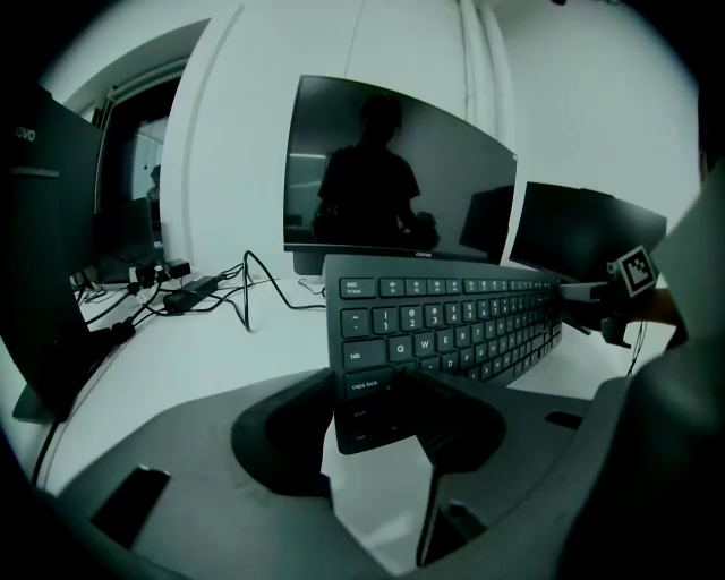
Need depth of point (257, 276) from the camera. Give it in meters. 0.428m
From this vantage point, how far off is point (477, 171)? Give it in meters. 0.339m
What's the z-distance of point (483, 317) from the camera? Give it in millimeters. 111mm
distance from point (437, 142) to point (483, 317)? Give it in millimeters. 397mm
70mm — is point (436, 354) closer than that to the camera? nope
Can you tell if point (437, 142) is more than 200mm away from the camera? yep
